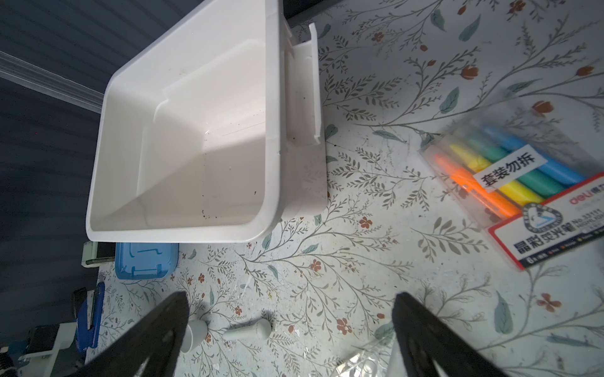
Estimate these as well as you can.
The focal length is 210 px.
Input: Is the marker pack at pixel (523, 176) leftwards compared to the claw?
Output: no
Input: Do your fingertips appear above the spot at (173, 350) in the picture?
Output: yes
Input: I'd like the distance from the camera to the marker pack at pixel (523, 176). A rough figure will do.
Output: 0.20m
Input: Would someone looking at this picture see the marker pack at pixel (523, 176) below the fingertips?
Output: no
